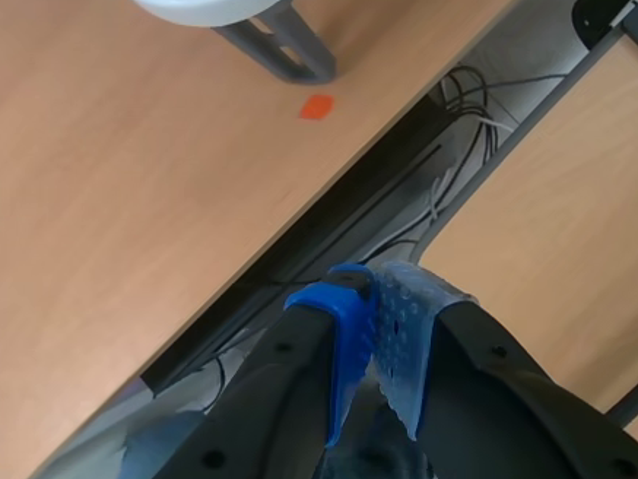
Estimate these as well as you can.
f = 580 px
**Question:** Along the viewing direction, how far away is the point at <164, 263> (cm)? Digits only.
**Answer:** 49.5

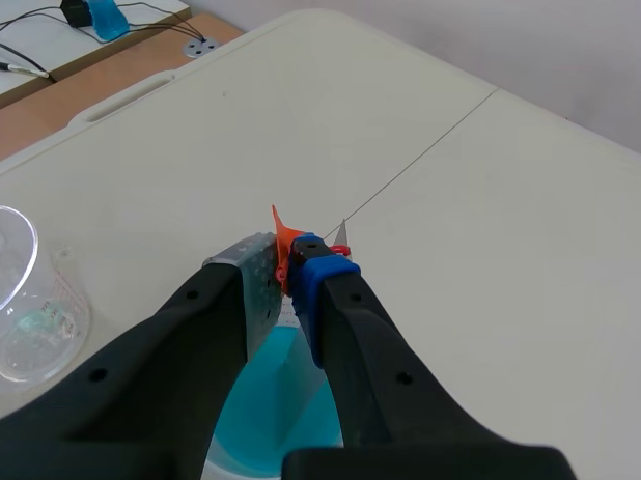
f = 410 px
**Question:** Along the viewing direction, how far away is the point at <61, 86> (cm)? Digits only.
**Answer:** 78.0

